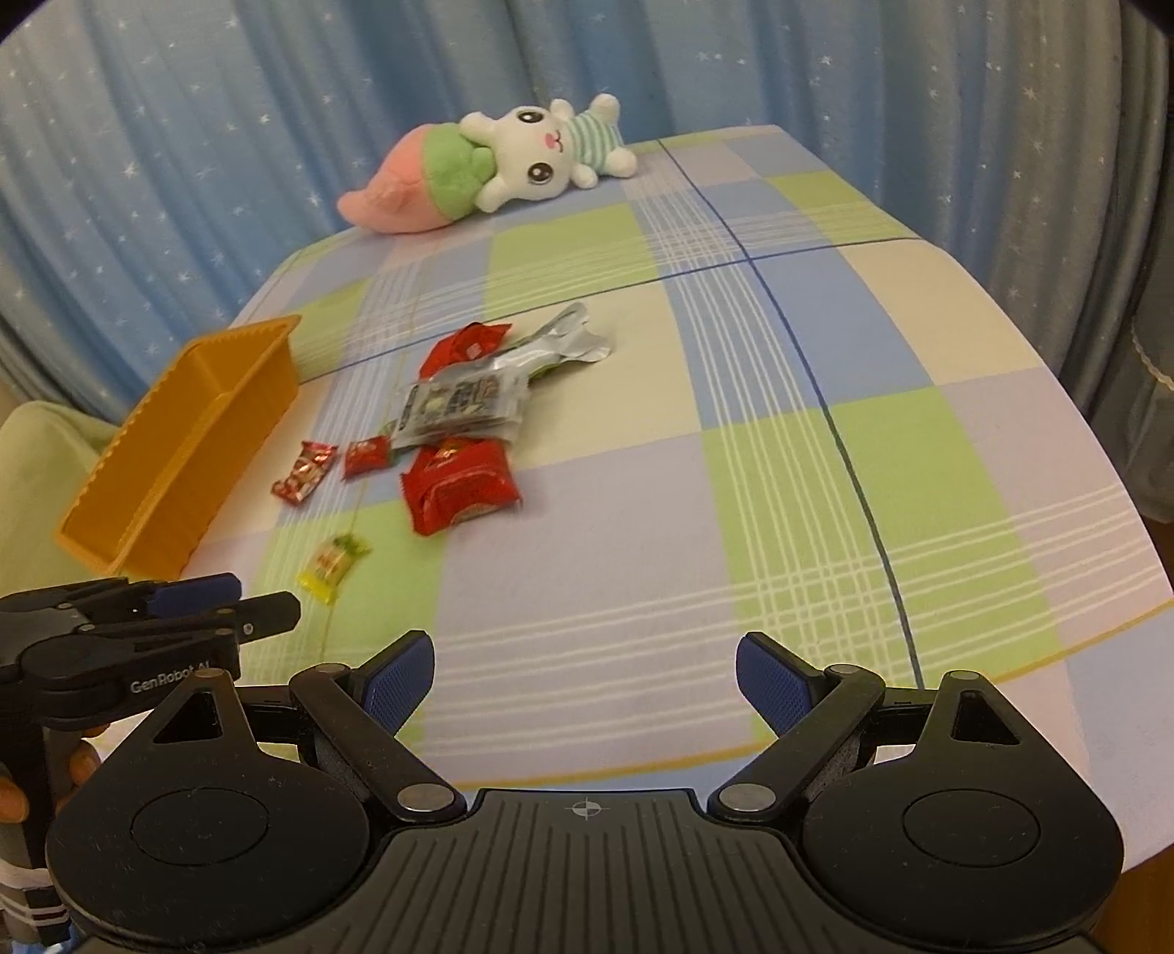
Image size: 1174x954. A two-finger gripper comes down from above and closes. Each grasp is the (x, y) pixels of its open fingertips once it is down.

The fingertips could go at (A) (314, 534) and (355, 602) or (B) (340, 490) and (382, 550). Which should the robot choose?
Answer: A

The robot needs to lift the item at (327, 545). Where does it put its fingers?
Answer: [[322, 533], [343, 605]]

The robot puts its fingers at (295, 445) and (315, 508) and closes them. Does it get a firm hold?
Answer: No

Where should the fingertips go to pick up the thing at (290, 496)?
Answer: [[275, 516], [343, 437]]

